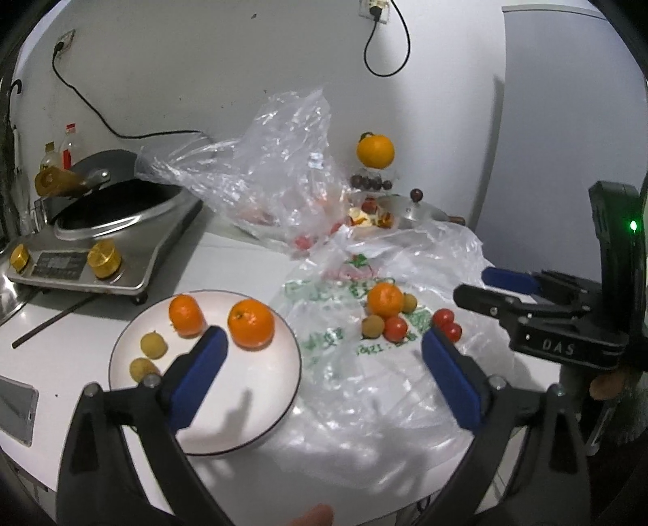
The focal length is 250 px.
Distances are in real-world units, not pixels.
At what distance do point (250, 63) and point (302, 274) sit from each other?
563 mm

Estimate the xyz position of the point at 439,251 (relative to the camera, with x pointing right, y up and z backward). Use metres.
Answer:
(0.168, 0.015, -0.326)

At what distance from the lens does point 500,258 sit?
0.588m

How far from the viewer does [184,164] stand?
1.270 feet

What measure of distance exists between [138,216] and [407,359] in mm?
381

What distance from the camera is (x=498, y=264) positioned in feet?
1.950

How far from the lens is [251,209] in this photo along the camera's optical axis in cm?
39.8

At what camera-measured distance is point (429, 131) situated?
2.208ft

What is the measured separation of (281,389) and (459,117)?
93.5 cm

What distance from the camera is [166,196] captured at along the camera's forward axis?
336 mm

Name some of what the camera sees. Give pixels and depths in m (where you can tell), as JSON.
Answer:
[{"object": "orange", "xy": [375, 151], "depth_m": 0.546}, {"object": "crumpled clear bag", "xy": [276, 170]}, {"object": "dark rod", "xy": [52, 321]}, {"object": "white plate", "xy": [227, 405], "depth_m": 0.167}, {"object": "flat printed plastic bag", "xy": [365, 384], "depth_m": 0.207}, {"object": "wok", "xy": [121, 164], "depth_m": 0.322}]

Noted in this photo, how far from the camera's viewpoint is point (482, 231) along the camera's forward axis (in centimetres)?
64.5

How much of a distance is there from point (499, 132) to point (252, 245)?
723mm

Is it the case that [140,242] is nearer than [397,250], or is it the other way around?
[140,242]

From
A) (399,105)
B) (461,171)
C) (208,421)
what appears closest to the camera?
(208,421)

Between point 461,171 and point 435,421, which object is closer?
point 435,421

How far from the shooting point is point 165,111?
459 millimetres

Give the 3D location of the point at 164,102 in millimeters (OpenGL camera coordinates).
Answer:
(-408, 412, -445)
